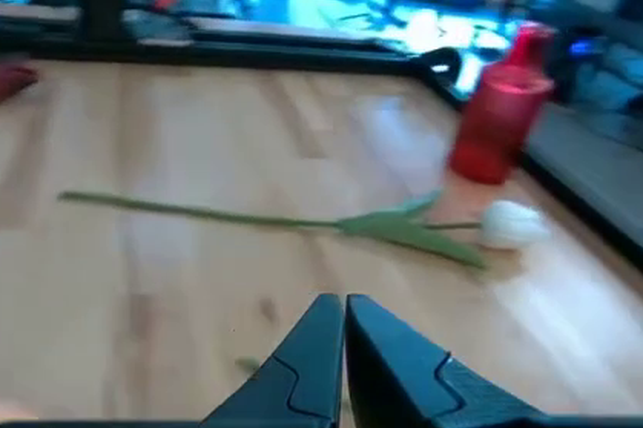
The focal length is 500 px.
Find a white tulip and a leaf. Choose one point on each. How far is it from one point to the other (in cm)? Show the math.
White tulip: at (511, 224), depth ~ 33.8 cm
Leaf: at (385, 226), depth ~ 34.3 cm
Gap in the image plane ~ 8.5 cm
Depth gap = 34.3 - 33.8 = 0.5 cm
Straight-line distance = sqrt(gap in the image plane**2 + depth gap**2) = sqrt(8.5**2 + 0.5**2) = 8.5 cm
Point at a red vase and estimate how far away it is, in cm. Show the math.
Pixel: (514, 86)
Edge pixels: (469, 179), (542, 27)
Span in pixels = sqrt((542 - 469)**2 + (179 - 27)**2) = 169 px
Real span ~ 12.7 cm
Distance from the camera = focal length * real span / span in pixels = 500 * 12.7 / 169 = 37.6 cm
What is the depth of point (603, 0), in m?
3.180
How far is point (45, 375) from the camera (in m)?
0.223
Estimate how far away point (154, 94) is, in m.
0.471
